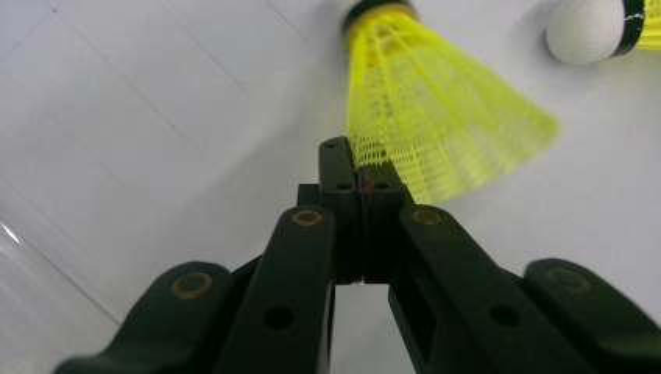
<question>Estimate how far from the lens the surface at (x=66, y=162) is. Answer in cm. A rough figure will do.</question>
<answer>Around 13cm.</answer>
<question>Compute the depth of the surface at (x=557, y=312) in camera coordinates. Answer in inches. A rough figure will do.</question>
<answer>Maybe 2in.</answer>
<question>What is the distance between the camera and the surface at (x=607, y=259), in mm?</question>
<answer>Looks like 147mm.</answer>
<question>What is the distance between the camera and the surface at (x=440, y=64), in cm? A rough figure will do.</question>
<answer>10cm, roughly.</answer>
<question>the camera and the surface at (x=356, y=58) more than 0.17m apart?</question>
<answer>nope</answer>
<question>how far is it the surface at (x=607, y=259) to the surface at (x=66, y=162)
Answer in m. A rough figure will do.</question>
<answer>About 0.23m.</answer>
